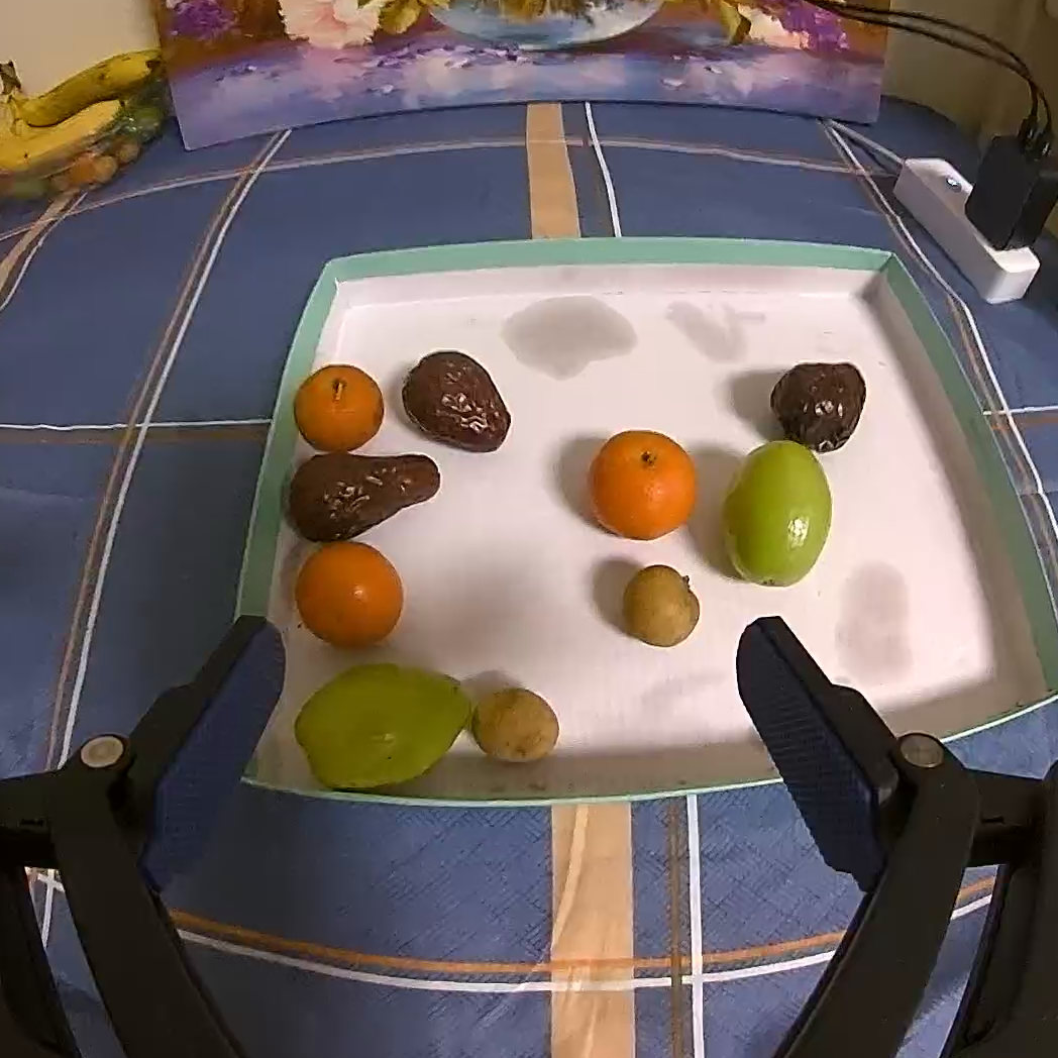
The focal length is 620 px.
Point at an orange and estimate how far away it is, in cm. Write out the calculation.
Pixel: (640, 478)
Edges: (642, 431), (642, 538)
Apparent size = 538 - 431 = 107 px
Real size ≈ 3.6 cm
Distance = focal length × real size / apparent size = 620 × 3.6 / 107 = 20.9 cm
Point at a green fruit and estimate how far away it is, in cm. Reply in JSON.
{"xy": [780, 506], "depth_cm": 18.7}
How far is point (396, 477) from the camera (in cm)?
21.9
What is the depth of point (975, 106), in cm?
42.4
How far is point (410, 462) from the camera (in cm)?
22.4
